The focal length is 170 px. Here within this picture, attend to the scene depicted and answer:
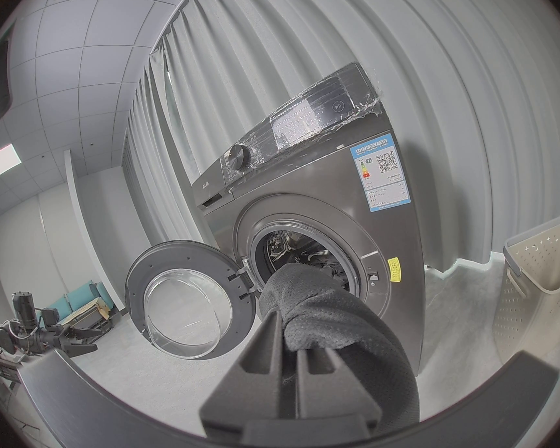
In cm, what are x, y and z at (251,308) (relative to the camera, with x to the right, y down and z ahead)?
(-9.7, 28.7, 53.6)

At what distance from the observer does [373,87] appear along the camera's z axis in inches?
7.15

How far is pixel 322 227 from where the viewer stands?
338 millimetres

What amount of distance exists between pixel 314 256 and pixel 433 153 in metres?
0.665

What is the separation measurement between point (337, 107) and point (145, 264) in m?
0.633

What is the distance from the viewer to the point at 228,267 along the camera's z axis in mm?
509

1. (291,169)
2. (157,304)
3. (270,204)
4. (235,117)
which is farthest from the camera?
(235,117)

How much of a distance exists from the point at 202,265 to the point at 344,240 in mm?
415

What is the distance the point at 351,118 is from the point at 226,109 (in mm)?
1113

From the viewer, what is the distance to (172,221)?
1727mm

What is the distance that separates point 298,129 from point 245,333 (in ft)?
2.088

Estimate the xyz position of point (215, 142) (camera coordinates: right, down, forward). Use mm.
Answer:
(-482, -606, 1136)

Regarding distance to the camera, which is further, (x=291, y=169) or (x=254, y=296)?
(x=254, y=296)

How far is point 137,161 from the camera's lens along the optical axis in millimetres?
1943

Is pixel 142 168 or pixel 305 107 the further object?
pixel 142 168

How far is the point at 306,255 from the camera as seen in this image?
0.776 meters

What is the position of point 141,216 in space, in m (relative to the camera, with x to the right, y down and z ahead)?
(-3.138, -0.143, 3.177)

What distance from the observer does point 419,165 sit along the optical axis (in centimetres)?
57.6

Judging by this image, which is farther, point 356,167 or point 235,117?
point 235,117

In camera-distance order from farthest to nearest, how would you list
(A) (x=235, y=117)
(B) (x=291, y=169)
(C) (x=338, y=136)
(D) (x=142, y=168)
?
1. (D) (x=142, y=168)
2. (A) (x=235, y=117)
3. (B) (x=291, y=169)
4. (C) (x=338, y=136)

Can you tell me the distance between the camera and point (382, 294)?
306 millimetres

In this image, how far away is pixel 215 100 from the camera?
99.1 centimetres

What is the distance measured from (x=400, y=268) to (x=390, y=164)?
18.7 centimetres
